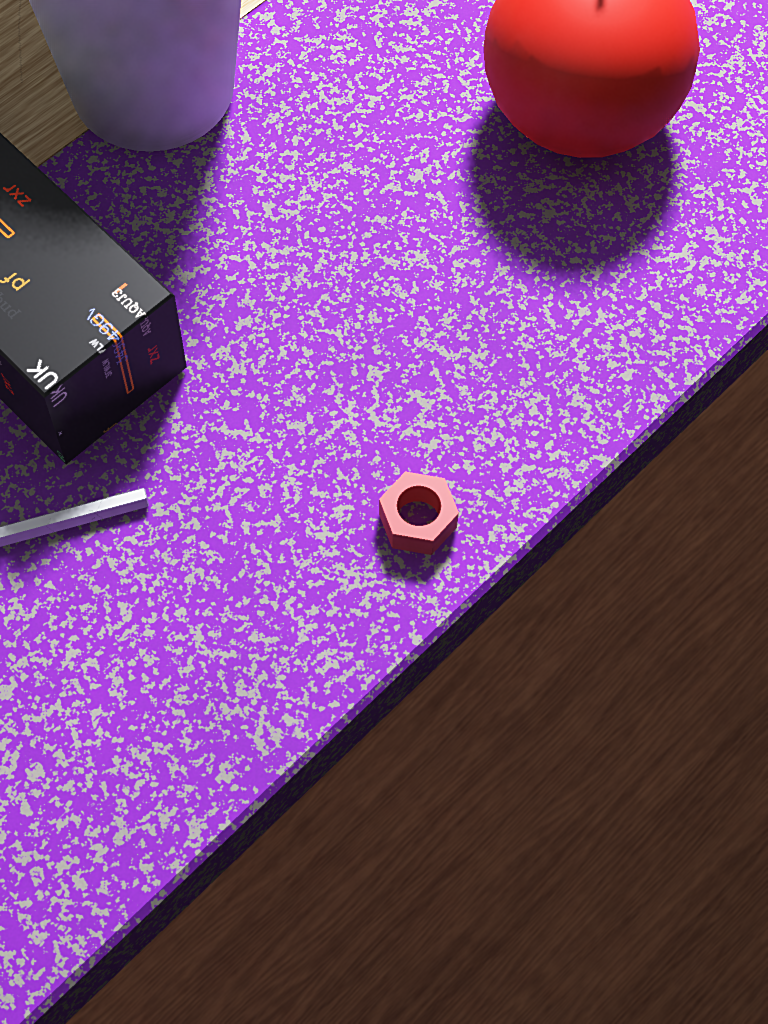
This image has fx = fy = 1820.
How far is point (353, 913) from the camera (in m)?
1.130
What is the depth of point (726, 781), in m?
1.169
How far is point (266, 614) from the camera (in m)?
0.496
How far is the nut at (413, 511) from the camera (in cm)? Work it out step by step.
Physical size: about 2.2 cm
Endpoints: (379, 506), (457, 519)
Apparent size = sqrt((457 - 379)^2 + (519 - 506)^2) = 79 px
Depth = focal length * physical size / apparent size = 1820 * 2.2 / 79 = 50.7 cm
